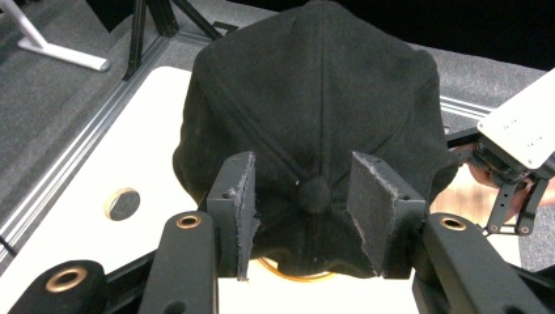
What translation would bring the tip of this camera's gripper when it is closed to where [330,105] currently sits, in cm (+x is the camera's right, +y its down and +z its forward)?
(1.8, -3.4, 3.4)

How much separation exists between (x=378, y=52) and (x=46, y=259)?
442 mm

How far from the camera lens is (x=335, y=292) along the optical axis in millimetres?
341

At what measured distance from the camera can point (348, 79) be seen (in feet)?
0.50

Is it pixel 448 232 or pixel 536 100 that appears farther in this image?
pixel 536 100

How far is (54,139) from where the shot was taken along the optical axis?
120.0 cm

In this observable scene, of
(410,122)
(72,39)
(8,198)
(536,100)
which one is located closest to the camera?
(410,122)

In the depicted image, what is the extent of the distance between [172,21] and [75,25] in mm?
582

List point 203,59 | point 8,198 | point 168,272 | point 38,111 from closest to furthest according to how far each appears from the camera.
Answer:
1. point 168,272
2. point 203,59
3. point 8,198
4. point 38,111

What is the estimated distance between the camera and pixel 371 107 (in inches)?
5.82

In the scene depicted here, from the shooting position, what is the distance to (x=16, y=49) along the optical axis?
4.762 ft

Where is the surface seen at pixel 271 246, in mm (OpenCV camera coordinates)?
(-4, 55, 176)

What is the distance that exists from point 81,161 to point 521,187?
1.35 m

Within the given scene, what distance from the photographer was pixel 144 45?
4.718ft

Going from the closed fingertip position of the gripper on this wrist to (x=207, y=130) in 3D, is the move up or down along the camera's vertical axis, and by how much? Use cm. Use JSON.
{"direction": "up", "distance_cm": 2.4}

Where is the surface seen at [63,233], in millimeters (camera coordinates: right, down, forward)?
(-282, 100, 371)

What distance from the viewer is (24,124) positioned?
4.045ft

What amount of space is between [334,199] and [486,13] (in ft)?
4.20

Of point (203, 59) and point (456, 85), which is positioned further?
point (456, 85)

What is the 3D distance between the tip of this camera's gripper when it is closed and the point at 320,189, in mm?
36

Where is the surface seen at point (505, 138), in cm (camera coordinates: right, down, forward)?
(18.5, -1.6, 22.8)

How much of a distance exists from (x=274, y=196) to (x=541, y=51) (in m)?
1.45

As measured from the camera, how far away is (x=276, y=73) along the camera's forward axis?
0.16 meters

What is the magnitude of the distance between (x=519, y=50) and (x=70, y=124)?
74.35 inches

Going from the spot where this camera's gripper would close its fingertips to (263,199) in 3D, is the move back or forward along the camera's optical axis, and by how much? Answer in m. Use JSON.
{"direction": "forward", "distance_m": 0.054}

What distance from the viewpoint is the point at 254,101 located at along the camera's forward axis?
0.16 metres

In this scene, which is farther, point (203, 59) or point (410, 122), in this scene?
point (203, 59)
